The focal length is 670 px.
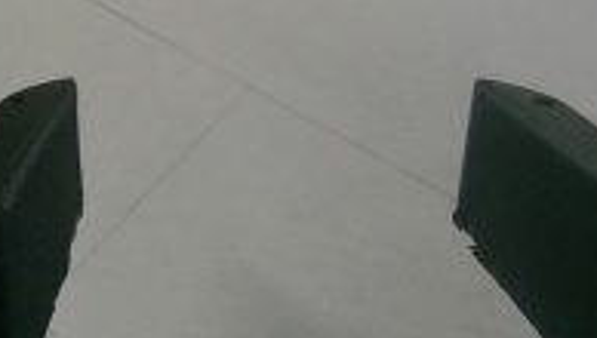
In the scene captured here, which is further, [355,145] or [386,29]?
[386,29]

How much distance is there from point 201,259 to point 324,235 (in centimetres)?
3.0

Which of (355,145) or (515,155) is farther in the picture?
(355,145)

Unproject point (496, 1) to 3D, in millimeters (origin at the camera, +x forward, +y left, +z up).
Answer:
(207, -59, 51)

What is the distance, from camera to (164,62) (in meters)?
0.196

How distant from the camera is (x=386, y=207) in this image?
0.170 metres

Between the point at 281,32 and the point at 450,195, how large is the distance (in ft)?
0.230

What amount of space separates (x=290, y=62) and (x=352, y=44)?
1.9 centimetres

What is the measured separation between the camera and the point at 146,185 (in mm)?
174

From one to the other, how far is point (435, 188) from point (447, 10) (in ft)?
0.205

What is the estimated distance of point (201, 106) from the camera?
188 millimetres

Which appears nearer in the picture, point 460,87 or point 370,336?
point 370,336

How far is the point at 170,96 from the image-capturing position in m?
0.189

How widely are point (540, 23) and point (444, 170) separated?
0.060m

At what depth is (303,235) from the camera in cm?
16.7

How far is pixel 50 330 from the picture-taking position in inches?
6.05

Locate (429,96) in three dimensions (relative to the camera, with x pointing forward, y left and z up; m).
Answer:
(0.188, -0.035, 0.020)

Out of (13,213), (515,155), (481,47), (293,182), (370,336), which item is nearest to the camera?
(13,213)

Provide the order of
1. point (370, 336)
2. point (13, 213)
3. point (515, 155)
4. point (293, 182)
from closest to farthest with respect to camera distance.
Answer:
point (13, 213)
point (515, 155)
point (370, 336)
point (293, 182)

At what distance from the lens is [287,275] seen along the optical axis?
0.161 metres

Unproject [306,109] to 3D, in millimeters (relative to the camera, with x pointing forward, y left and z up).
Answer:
(186, -2, 17)

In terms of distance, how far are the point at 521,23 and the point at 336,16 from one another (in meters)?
0.053

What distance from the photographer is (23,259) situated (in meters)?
0.074
